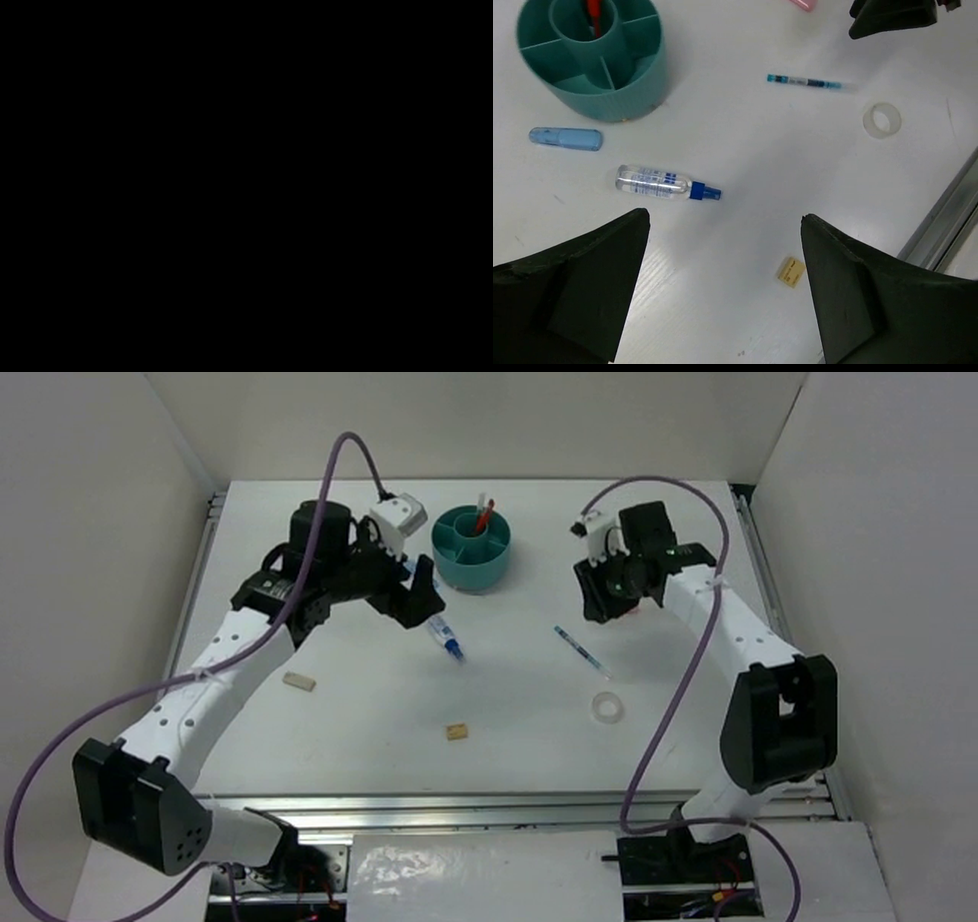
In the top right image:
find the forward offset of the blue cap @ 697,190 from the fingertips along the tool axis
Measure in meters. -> Looks like 0.148 m.
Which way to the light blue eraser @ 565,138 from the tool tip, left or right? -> My answer: left.
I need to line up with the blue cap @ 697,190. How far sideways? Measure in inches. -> 1.6 in to the left, more or less.
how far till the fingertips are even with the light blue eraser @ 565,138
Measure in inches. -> I'd say 7.7 in.
